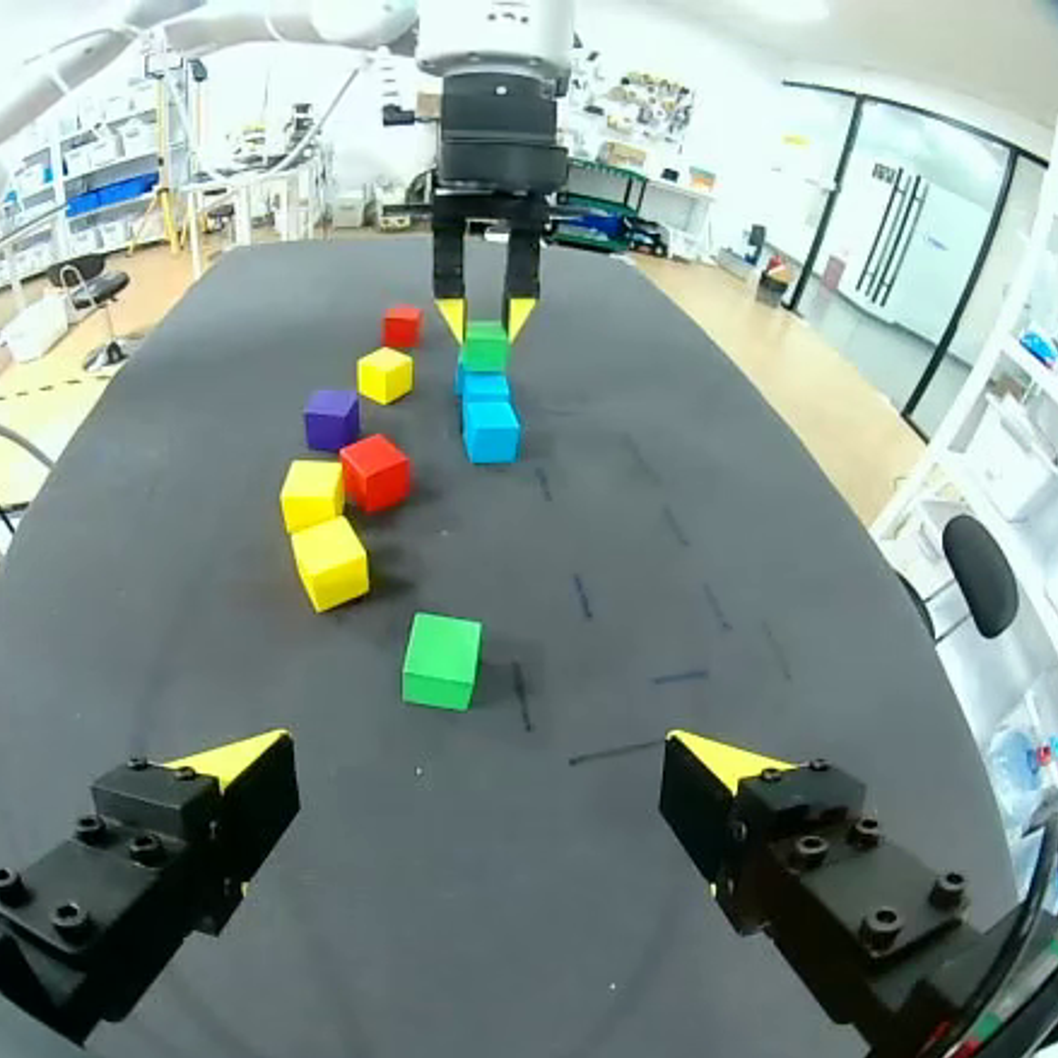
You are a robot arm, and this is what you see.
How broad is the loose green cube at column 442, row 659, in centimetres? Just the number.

3.0

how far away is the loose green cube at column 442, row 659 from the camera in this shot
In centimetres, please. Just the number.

20.7

